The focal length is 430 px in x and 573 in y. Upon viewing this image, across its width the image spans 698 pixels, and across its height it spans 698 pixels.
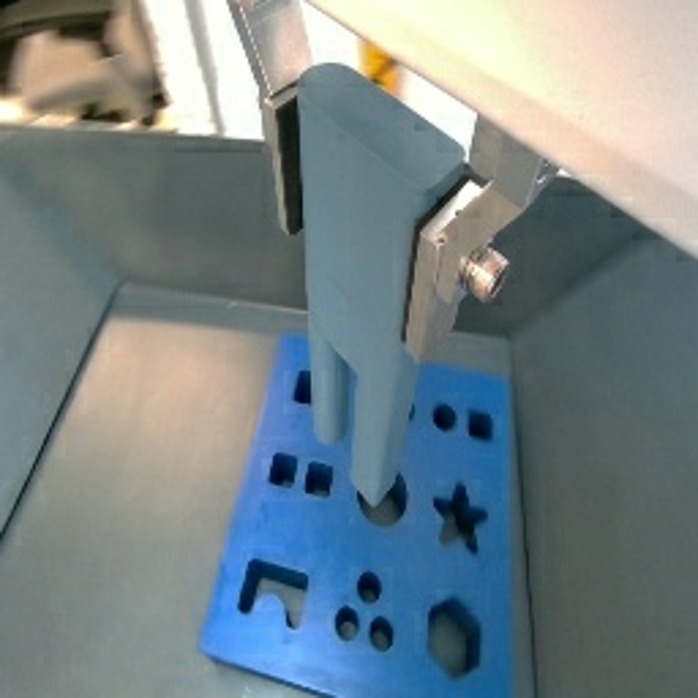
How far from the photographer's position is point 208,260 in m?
0.499

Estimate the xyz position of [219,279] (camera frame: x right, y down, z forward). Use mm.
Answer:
(-146, -63, 512)

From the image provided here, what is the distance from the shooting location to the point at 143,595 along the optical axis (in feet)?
1.247

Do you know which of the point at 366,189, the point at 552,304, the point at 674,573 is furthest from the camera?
the point at 552,304

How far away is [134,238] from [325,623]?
385 millimetres

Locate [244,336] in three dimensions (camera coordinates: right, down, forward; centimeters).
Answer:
(-11.5, -1.1, 50.4)

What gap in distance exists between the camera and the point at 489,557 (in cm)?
34.1

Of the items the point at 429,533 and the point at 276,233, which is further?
the point at 276,233

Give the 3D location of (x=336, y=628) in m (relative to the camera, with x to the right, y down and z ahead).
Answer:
(-0.003, 0.162, 0.327)

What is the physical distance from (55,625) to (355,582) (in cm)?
26.8

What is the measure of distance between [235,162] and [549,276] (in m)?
0.337

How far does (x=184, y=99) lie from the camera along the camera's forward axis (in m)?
0.467

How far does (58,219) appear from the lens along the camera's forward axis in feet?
1.645

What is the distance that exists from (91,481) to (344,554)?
0.270 metres

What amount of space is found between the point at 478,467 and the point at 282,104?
315 millimetres

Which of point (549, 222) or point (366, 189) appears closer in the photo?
point (366, 189)

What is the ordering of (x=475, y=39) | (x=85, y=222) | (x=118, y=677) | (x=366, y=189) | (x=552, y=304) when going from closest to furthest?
(x=475, y=39) < (x=366, y=189) < (x=118, y=677) < (x=552, y=304) < (x=85, y=222)

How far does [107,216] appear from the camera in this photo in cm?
48.6

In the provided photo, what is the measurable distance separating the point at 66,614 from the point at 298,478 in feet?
0.740

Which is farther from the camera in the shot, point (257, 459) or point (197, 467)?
point (197, 467)

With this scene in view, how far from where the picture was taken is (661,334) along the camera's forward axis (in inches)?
14.06

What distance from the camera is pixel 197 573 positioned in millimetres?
387

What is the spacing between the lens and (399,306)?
131 mm
